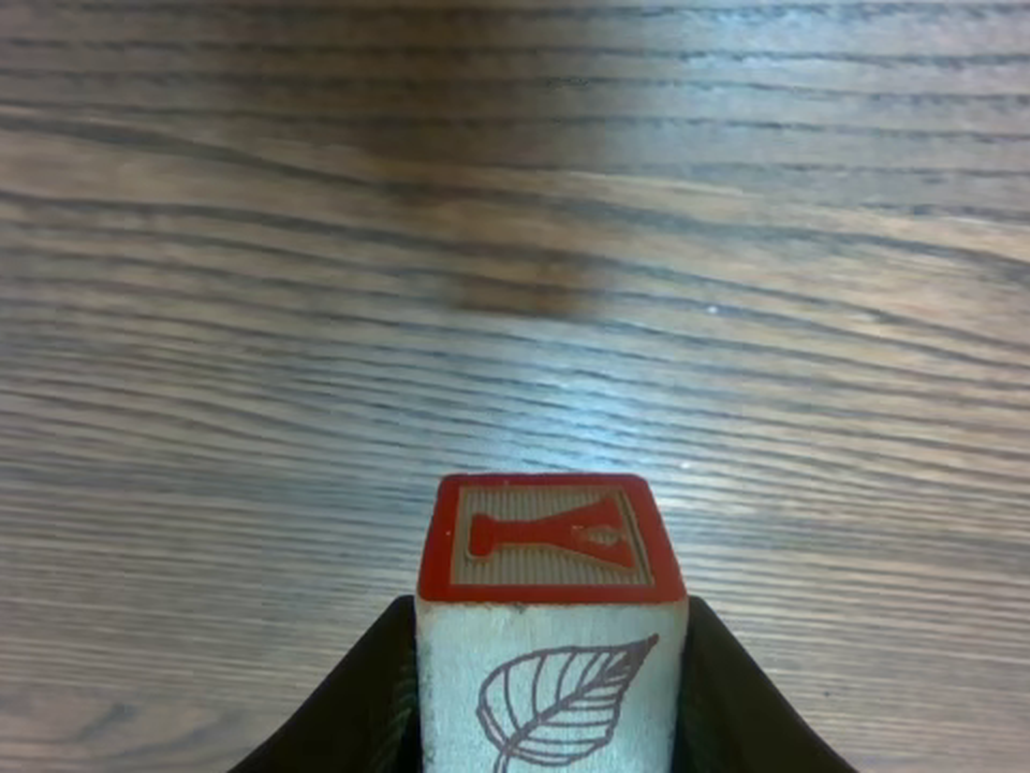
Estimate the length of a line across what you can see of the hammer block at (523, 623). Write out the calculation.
True size ≈ 2.9 cm
Edges: (417, 623), (685, 623)
Size in pixels = 685 - 417 = 268 px
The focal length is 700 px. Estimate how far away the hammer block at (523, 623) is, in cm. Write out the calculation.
Distance from the camera = focal length × true size / size in pixels = 700 × 2.9 / 268 = 7.6 cm
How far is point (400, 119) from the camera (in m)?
0.114
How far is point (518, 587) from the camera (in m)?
0.077
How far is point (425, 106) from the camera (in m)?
0.113
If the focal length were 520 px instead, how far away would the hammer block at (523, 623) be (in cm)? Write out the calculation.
Distance from the camera = focal length × true size / size in pixels = 520 × 2.9 / 268 = 5.6 cm
